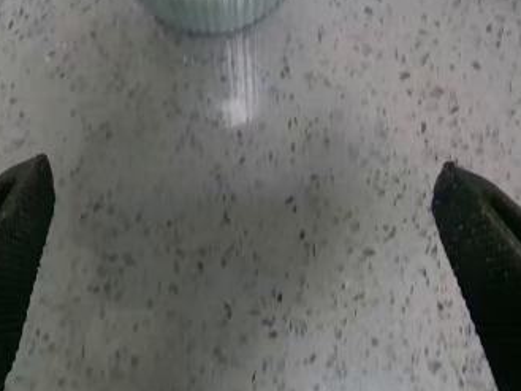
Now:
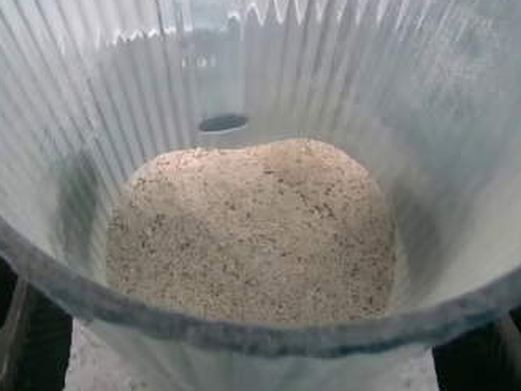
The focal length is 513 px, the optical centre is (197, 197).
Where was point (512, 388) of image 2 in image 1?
on the gripper
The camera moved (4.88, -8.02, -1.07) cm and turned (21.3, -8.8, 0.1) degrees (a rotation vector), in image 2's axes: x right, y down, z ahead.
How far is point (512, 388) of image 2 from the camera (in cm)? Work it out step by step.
Same point in image 1: it moves with the camera, so can't triangulate
Estimated depth ≈ 7.4 cm
